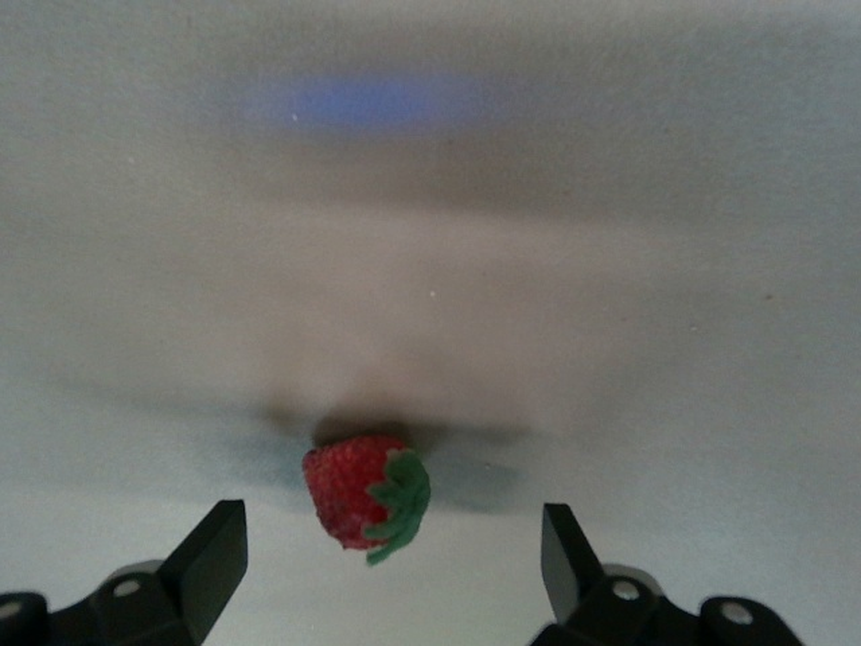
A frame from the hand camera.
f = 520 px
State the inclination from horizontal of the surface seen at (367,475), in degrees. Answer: approximately 59°
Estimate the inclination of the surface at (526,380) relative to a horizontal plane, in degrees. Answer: approximately 0°
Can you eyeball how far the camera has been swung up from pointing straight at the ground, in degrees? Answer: approximately 32°
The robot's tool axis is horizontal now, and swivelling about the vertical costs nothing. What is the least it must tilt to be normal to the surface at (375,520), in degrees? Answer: approximately 56°
